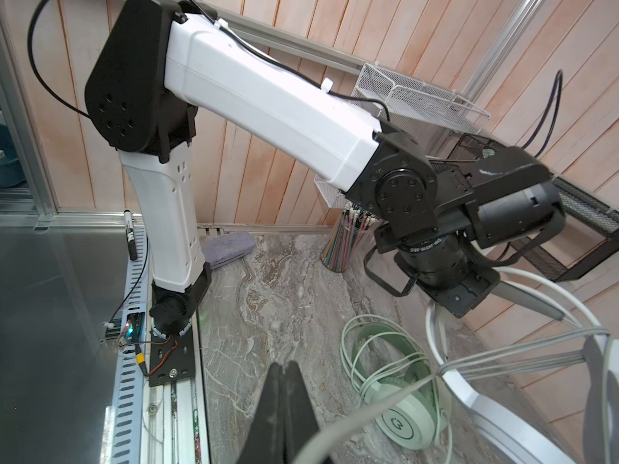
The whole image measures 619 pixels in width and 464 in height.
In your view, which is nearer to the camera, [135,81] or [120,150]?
[135,81]

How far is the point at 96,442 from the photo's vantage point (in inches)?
12.78

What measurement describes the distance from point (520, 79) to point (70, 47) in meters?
0.998

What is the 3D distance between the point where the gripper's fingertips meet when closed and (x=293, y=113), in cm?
18.3

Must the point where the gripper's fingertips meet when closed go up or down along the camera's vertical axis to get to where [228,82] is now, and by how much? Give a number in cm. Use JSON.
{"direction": "up", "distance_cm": 16.2}

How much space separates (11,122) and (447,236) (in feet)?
2.301

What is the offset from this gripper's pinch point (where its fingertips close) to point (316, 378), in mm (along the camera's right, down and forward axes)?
(22, 212, 409)

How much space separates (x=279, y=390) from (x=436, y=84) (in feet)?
2.847

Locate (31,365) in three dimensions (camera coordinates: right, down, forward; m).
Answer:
(-0.413, 0.187, 0.345)

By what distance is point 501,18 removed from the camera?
2.283 feet

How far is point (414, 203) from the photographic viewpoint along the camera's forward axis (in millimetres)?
234

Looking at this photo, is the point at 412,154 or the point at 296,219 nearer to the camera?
the point at 412,154

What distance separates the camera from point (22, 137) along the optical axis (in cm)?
42.3

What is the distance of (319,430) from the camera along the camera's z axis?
0.066 m

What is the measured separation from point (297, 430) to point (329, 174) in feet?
0.637

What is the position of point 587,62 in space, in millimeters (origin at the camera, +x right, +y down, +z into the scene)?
(591, -341, 624)

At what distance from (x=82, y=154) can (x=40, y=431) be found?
46.6 centimetres

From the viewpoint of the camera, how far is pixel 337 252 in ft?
2.303

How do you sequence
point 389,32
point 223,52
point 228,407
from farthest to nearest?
point 389,32 → point 228,407 → point 223,52

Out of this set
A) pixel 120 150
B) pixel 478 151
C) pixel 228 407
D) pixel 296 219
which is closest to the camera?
pixel 120 150

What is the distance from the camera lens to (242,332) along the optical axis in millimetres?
509

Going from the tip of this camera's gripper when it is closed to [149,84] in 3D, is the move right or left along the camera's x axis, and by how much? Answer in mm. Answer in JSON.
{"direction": "left", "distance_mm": 116}

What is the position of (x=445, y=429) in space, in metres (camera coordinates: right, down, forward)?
(0.254, 0.352, 0.534)

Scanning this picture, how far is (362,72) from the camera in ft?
1.940

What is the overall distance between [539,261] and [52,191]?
40.79 inches

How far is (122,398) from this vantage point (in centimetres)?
36.6

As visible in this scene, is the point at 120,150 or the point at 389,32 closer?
the point at 120,150
